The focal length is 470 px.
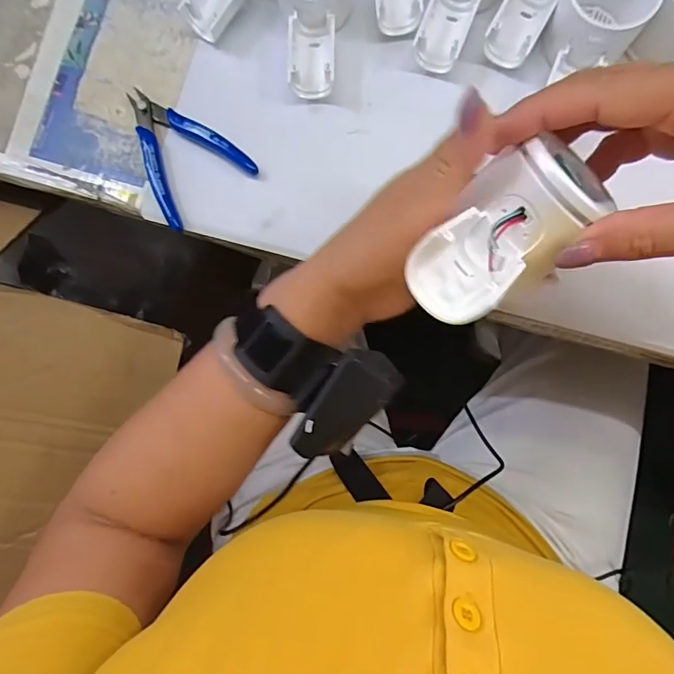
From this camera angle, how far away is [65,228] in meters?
0.721

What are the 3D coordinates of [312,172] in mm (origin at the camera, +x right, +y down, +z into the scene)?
(-19, -128, 364)

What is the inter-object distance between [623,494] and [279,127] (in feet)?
1.600

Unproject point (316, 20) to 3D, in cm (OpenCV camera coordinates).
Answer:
(-1.5, -24.0, 35.4)

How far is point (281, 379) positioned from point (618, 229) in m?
0.172

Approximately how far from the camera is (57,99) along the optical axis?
386 millimetres

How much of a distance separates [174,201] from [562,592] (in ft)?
1.159

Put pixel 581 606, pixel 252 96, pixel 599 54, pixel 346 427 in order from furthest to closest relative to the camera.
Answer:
pixel 252 96, pixel 599 54, pixel 346 427, pixel 581 606

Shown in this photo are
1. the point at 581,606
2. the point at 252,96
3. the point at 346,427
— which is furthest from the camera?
the point at 252,96

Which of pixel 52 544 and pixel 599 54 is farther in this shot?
pixel 599 54

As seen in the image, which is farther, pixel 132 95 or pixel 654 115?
pixel 132 95

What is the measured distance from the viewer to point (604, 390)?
510mm

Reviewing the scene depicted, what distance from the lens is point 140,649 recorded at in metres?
0.184

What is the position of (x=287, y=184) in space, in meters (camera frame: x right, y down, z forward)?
(-0.039, -0.118, 0.361)

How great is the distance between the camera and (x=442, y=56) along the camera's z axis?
35.5cm

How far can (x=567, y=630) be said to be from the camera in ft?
0.651

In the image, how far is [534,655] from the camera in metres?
0.189

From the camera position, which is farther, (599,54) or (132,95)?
(132,95)

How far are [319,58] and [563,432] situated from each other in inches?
16.89

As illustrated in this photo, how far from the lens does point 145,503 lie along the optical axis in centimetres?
26.2

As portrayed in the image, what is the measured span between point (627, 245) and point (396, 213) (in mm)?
94

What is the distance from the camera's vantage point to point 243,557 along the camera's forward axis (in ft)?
0.736

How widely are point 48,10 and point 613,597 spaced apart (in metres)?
0.581
